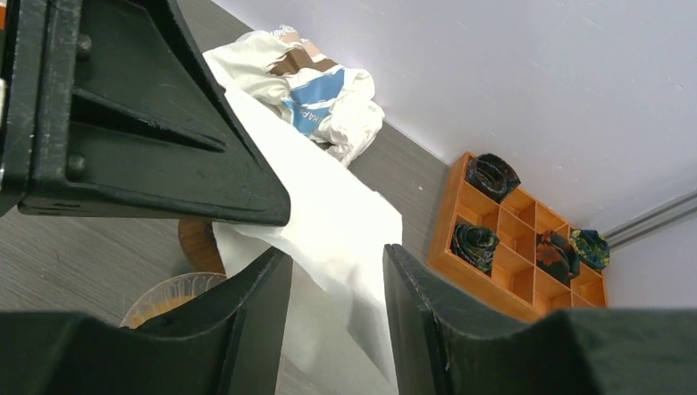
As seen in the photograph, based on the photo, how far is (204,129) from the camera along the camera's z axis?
12.0cm

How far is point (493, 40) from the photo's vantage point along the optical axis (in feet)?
2.055

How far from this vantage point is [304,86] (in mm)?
570

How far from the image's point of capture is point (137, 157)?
0.340ft

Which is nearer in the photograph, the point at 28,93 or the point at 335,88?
the point at 28,93

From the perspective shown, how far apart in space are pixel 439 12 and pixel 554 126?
0.283 meters

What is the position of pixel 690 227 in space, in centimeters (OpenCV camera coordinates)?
(58.8, 5.2, 66.6)

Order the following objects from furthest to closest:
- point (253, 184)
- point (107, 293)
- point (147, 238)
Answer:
point (147, 238) → point (107, 293) → point (253, 184)

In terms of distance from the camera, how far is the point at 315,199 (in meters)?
0.162

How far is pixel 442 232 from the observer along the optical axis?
61.6 cm

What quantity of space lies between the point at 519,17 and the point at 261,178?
1.981ft

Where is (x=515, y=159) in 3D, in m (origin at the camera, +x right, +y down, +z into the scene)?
(0.321, -0.073, 0.749)

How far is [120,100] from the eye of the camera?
10.1 cm

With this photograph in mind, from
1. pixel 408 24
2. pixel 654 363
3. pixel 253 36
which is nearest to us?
pixel 654 363

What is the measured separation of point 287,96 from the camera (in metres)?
0.575

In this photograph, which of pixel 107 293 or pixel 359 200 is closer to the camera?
pixel 359 200

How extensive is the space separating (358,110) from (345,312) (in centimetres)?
52.9

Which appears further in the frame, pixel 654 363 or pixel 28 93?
pixel 28 93

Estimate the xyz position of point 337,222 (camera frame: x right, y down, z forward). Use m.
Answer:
(-0.005, 0.011, 0.165)

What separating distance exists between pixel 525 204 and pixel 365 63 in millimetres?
416

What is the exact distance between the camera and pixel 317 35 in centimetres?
71.4

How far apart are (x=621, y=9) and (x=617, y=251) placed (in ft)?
1.500

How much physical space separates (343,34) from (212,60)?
24.2 centimetres
